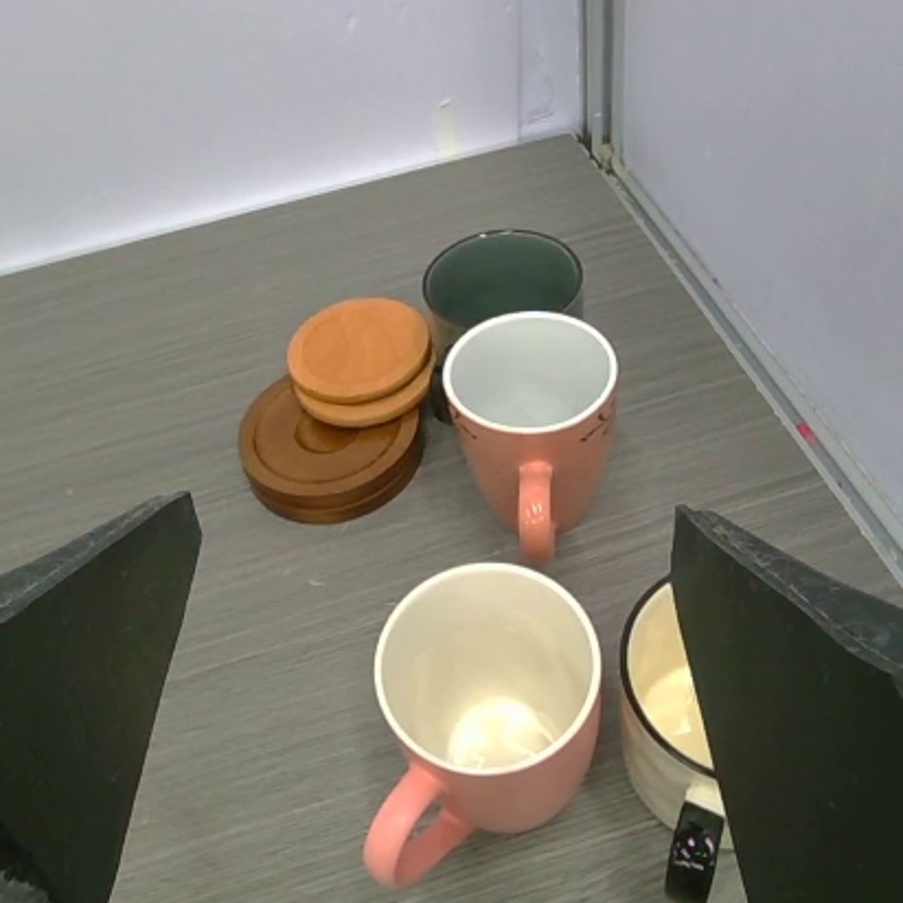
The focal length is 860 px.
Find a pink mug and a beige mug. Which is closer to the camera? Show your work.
Pink mug: pixel (487, 669), depth ≈ 36.4 cm
Beige mug: pixel (695, 827), depth ≈ 29.2 cm
Depths: 29.2 < 36.4
Answer: beige mug
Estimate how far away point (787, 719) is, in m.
0.099
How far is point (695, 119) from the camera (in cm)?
60.3
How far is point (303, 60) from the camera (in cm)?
68.1
